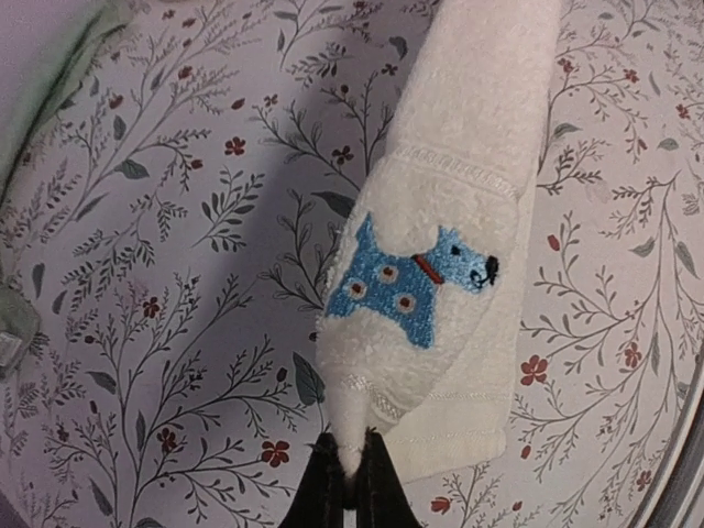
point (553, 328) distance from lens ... 205 millimetres
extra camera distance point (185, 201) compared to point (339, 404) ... 161 millimetres
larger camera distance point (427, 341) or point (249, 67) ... Point (249, 67)
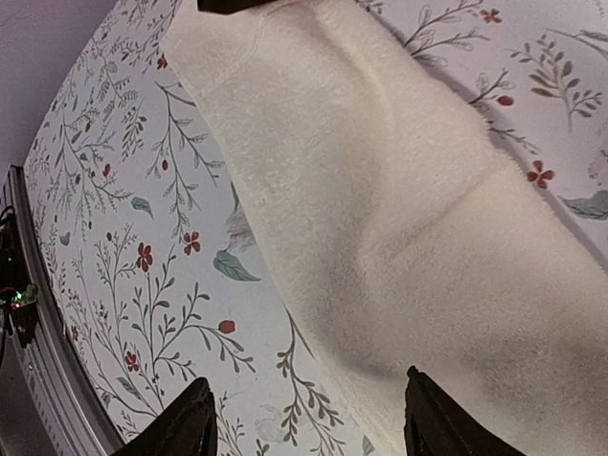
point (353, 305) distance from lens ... 138 millimetres
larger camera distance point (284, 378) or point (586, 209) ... Point (284, 378)
